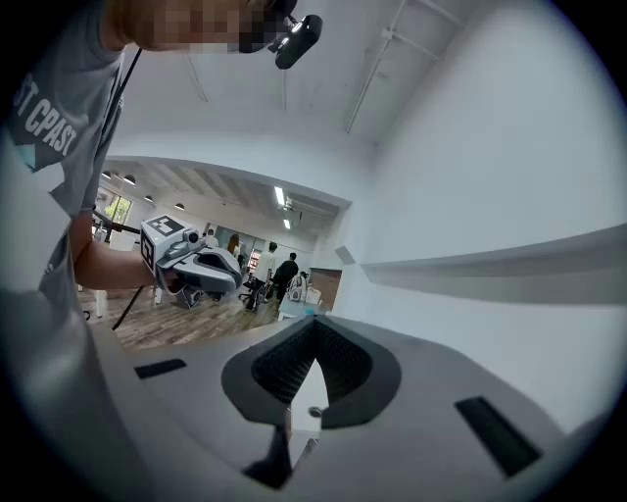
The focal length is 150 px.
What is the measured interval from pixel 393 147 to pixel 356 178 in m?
0.56

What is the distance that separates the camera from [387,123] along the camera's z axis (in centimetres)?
134.2

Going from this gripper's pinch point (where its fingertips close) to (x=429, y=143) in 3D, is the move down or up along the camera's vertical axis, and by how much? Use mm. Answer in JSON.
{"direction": "up", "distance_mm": 659}

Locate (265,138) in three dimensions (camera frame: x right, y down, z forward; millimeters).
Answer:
(-613, -1346, 1539)

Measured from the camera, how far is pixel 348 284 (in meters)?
1.38

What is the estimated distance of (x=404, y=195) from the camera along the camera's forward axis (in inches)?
33.30

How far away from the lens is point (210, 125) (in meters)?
1.50

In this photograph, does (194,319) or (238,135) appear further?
(194,319)

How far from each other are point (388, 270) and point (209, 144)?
2489 mm

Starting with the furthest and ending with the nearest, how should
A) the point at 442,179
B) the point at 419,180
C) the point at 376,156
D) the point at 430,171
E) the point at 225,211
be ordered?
the point at 225,211, the point at 376,156, the point at 419,180, the point at 430,171, the point at 442,179

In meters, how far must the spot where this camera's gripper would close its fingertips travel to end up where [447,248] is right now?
0.64

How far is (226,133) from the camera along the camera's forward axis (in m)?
1.50

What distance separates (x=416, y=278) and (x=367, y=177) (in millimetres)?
1331

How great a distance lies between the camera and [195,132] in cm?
146.0

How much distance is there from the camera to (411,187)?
775 millimetres

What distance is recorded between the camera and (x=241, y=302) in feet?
12.73

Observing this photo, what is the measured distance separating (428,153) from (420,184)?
0.645ft

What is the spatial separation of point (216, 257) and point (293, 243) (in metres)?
4.79

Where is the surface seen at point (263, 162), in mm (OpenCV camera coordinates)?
(-581, -962, 1486)

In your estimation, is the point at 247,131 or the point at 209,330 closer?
the point at 247,131

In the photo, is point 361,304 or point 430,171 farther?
point 361,304

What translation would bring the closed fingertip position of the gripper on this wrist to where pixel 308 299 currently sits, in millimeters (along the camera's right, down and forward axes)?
(-105, 826, 2330)

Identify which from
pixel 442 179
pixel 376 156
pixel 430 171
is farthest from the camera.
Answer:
pixel 376 156

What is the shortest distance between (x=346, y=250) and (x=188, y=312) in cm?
303.0

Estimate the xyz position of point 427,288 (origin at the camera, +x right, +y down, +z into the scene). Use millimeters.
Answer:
(610, 222, 674)

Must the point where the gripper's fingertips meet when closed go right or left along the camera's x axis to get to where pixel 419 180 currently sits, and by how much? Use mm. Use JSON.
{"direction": "right", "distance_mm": 609}

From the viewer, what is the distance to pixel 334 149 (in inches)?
64.51
